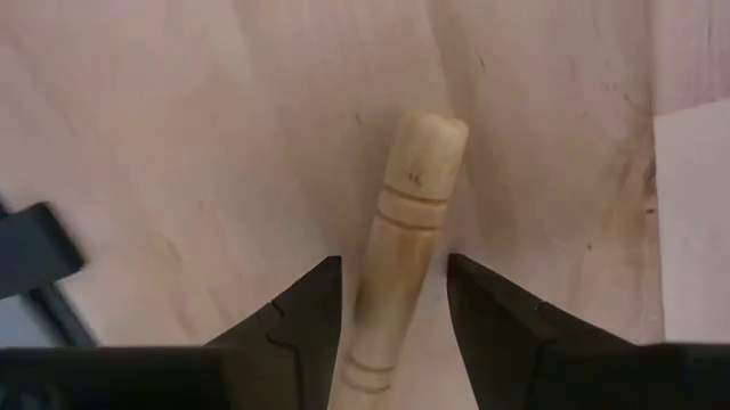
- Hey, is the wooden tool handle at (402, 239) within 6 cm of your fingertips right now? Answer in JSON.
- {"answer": true}
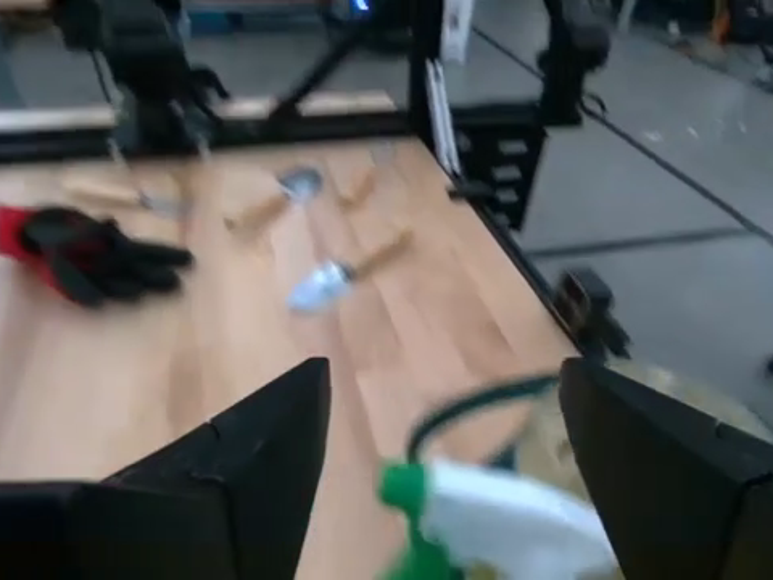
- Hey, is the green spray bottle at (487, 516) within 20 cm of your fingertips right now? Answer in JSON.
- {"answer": true}
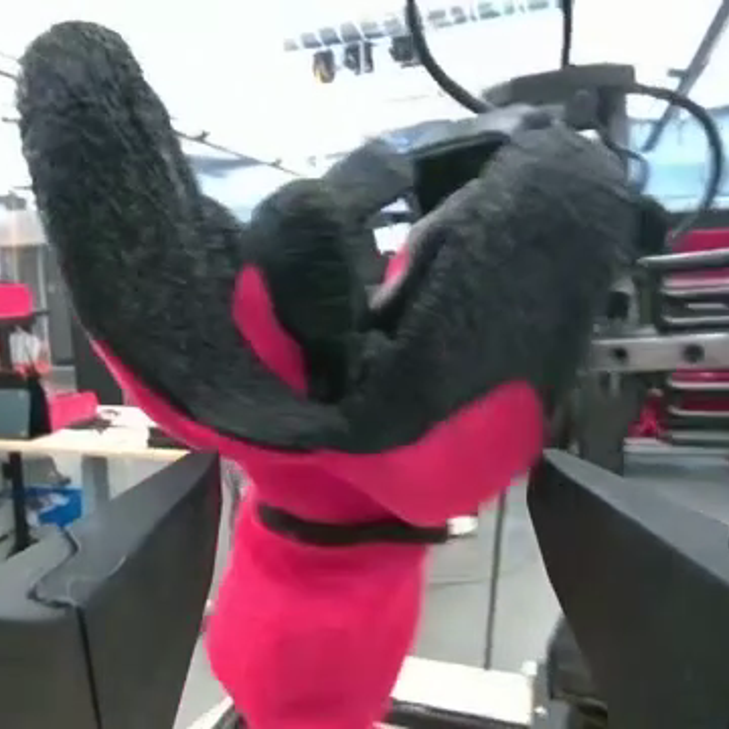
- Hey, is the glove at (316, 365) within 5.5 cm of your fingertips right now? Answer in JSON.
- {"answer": true}
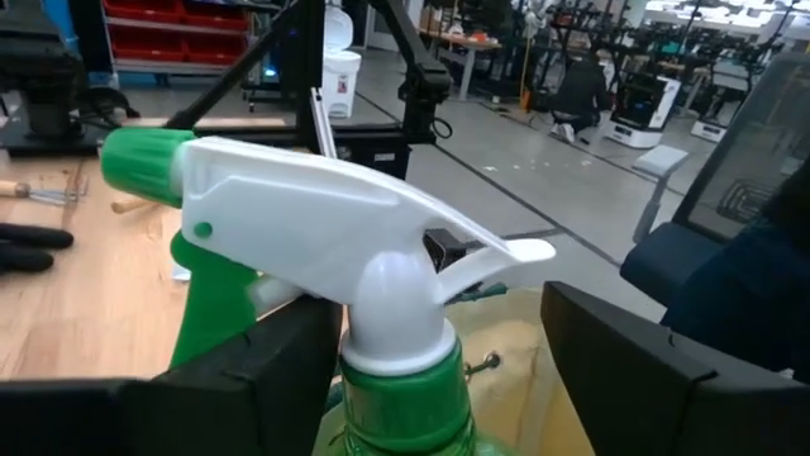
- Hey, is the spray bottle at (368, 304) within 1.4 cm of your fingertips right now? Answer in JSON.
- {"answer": false}
